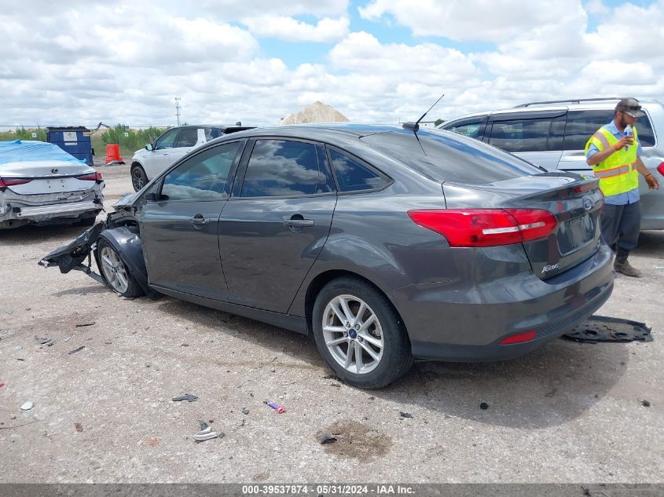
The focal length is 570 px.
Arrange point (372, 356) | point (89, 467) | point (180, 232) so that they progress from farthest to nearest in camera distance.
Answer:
point (180, 232) → point (372, 356) → point (89, 467)

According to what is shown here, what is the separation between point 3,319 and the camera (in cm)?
536

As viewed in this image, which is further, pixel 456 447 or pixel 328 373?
pixel 328 373

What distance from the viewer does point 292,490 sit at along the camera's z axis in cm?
274

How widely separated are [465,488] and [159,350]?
2.68m

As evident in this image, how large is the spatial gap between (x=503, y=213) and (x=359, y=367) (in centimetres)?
136

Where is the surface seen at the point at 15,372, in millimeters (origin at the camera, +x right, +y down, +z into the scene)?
(-2324, 911, 4176)

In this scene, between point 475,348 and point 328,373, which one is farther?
point 328,373

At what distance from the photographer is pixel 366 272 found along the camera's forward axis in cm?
338

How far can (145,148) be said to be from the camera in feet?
52.0

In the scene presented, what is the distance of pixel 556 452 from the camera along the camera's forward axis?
116 inches

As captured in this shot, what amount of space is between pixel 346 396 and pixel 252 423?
2.06ft

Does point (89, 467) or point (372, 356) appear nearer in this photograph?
point (89, 467)

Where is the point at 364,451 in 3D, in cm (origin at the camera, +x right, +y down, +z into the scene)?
(17, 108, 303)

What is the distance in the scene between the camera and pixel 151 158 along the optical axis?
608 inches

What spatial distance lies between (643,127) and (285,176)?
506cm

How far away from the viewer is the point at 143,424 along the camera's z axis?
11.1 ft

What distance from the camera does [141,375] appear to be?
13.2 ft

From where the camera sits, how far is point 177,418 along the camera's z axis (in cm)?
344

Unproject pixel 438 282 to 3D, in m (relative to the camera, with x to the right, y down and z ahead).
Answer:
(0.59, 0.19, 3.13)

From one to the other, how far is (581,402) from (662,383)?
0.66 m

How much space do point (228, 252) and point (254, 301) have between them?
43 cm

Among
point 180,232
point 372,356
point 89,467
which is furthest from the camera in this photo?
point 180,232
